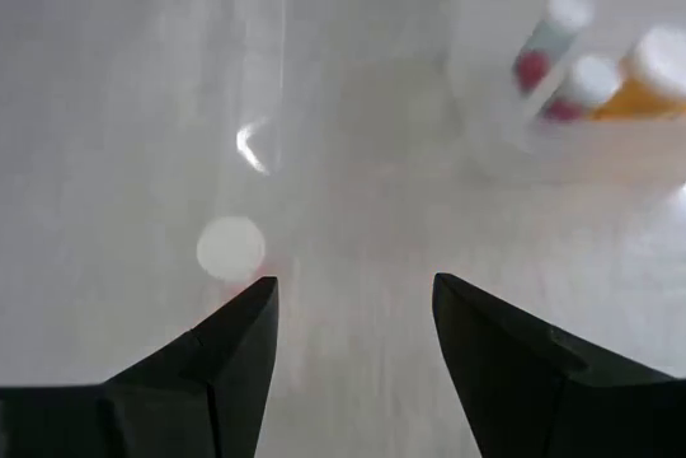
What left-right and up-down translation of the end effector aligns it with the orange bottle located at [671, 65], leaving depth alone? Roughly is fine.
right: 162 millimeters / up: 60 millimeters
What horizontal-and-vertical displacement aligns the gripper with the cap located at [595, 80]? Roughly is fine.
right: 123 millimeters / up: 53 millimeters
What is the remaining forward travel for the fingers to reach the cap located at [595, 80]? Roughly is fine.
approximately 120 millimeters
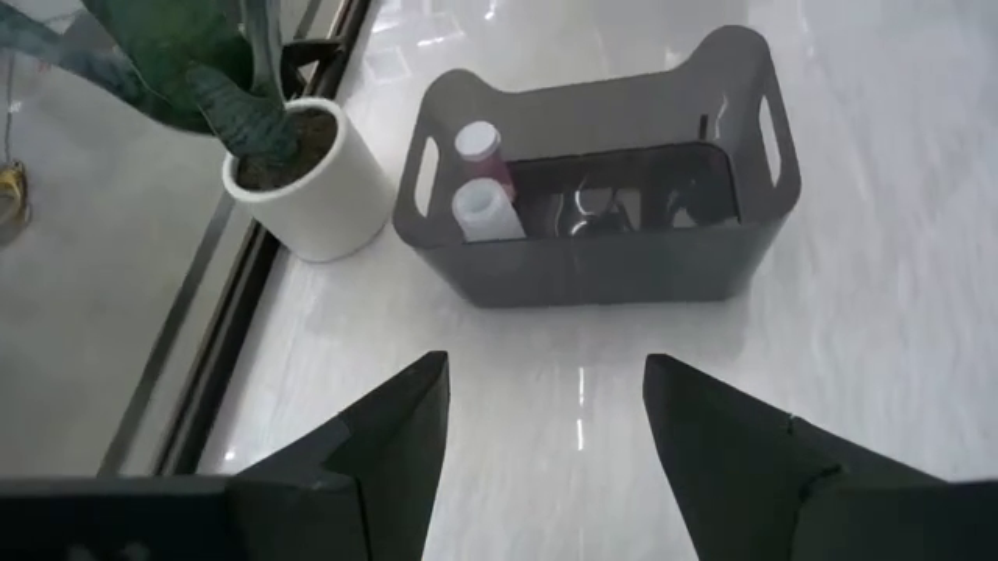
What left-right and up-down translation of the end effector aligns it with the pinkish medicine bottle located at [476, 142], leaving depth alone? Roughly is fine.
left: 27 millimeters / up: 32 millimeters
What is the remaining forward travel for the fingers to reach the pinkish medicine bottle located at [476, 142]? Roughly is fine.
approximately 219 millimeters
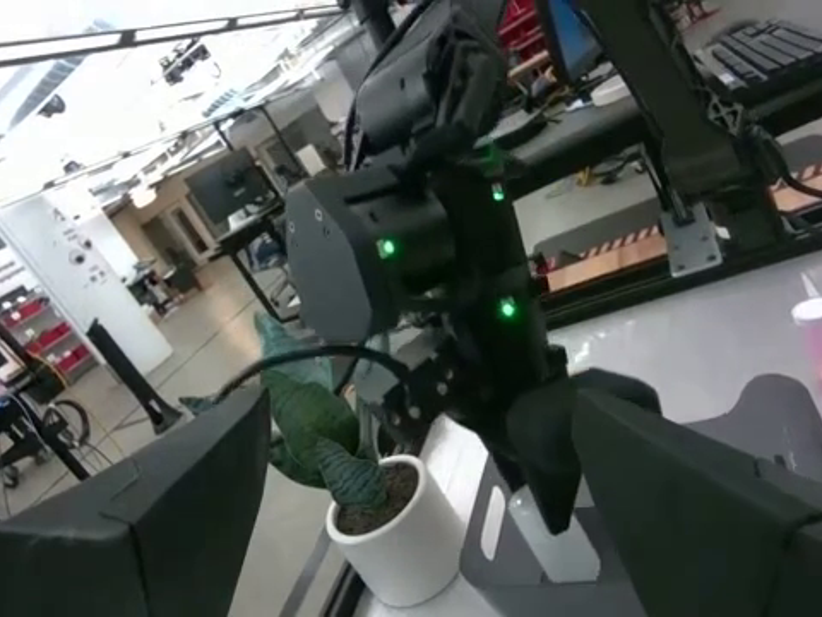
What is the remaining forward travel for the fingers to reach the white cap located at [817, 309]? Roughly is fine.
approximately 274 millimeters
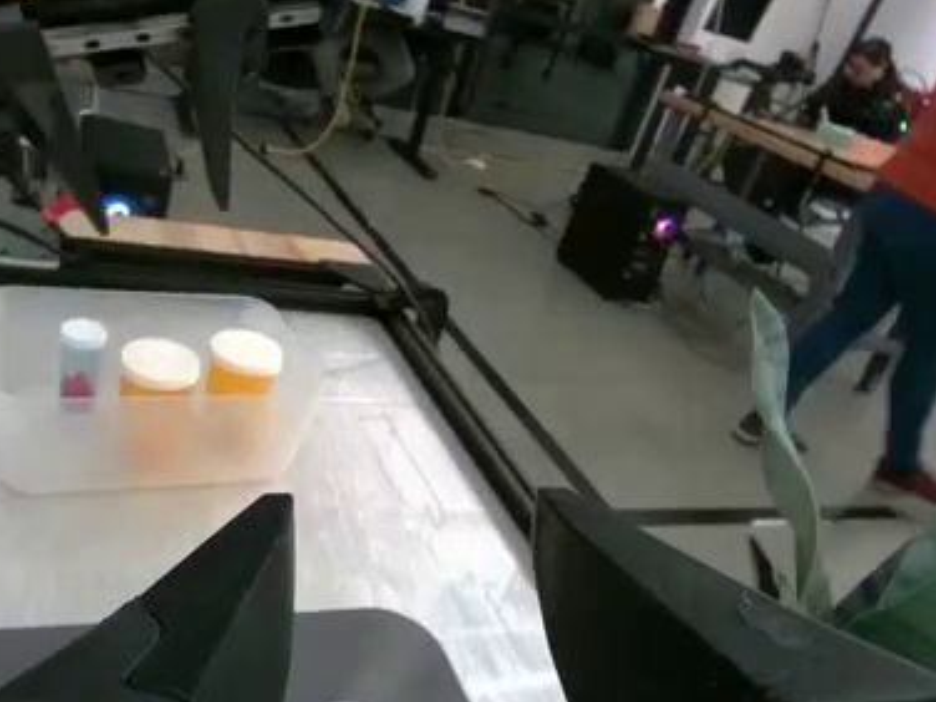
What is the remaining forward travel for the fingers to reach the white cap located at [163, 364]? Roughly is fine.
approximately 332 millimeters
